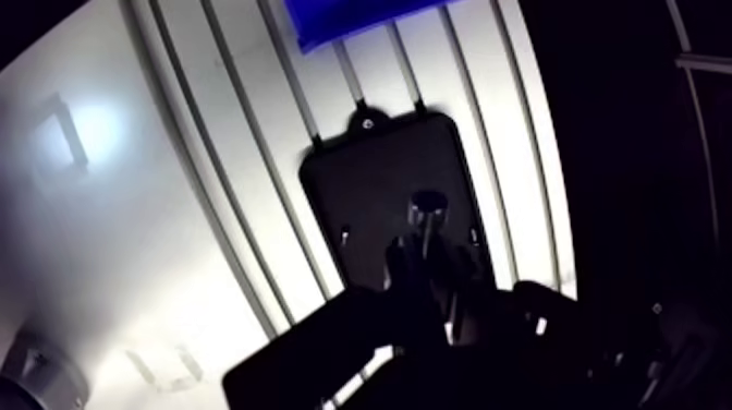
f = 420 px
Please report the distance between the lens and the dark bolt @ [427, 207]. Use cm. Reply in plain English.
The estimated depth of the dark bolt @ [427, 207] from the camera is 16.1 cm.
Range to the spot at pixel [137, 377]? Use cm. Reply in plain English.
Measured from the camera, the spot at pixel [137, 377] is 48.3 cm away.
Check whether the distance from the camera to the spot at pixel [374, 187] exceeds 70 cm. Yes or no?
No.
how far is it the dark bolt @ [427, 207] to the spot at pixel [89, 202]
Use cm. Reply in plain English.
Measured in 3D, the distance from the dark bolt @ [427, 207] to the spot at pixel [89, 202] is 39.6 cm.
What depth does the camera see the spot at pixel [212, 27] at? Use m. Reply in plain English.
The camera sees the spot at pixel [212, 27] at a depth of 0.350 m.
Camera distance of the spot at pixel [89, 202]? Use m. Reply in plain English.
The distance from the camera to the spot at pixel [89, 202] is 0.398 m.
